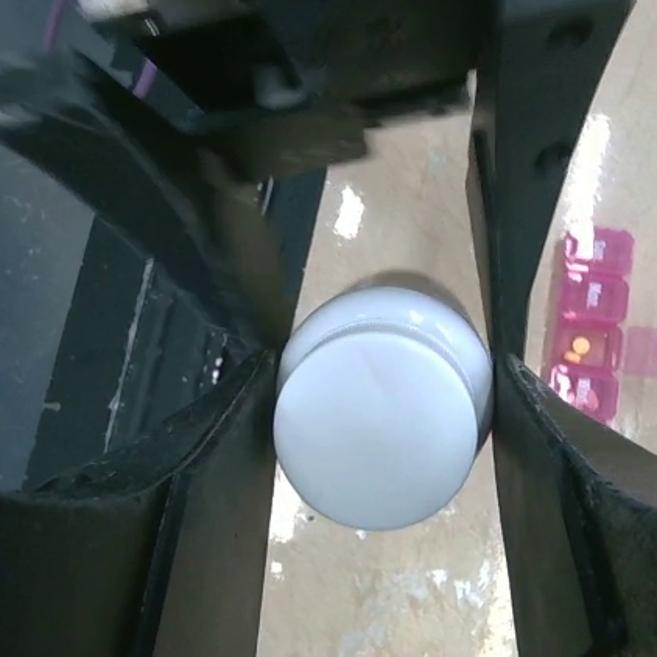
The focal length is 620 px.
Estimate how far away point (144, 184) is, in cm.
12.2
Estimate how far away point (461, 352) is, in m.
0.13
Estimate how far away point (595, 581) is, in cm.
6.9
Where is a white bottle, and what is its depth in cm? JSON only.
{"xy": [383, 416], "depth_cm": 11.5}
